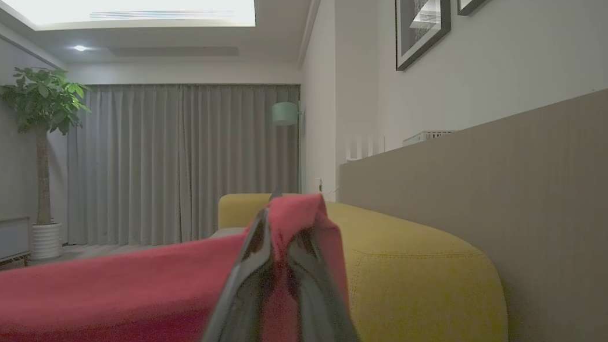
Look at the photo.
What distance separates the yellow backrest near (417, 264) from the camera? 48 centimeters
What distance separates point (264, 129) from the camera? 386 centimeters
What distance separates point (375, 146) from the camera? 187 centimeters
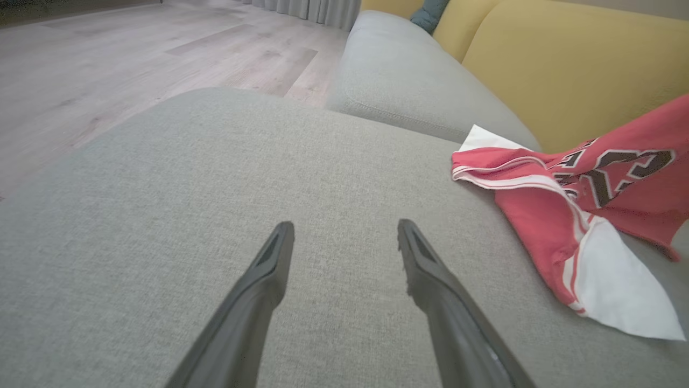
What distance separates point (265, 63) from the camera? 163 centimeters
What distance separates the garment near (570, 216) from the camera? 23 centimeters
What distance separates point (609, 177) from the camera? 28 centimeters
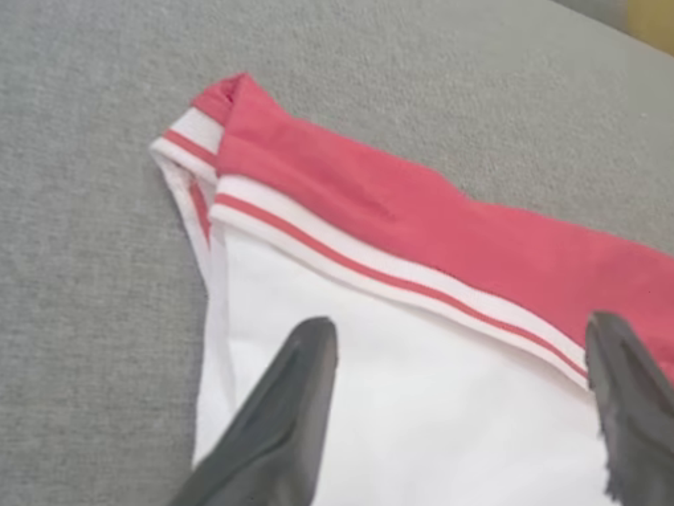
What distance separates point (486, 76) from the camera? 32 centimeters
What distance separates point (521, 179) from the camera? 28 centimeters
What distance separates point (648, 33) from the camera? 70 centimeters
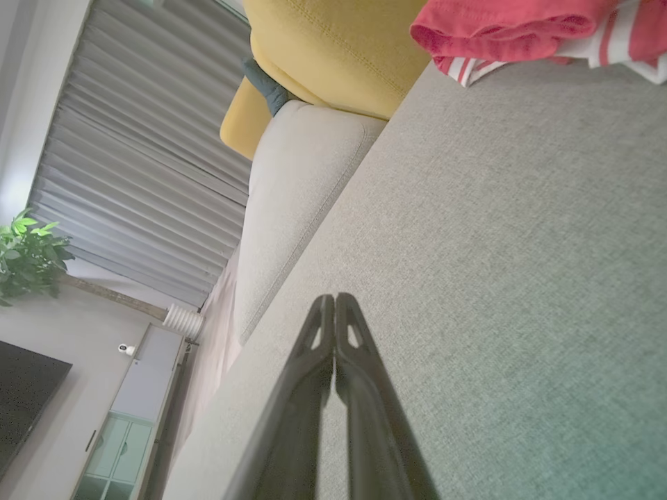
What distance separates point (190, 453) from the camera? 49 centimeters
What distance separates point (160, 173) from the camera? 365 centimeters
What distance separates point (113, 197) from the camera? 363 centimeters
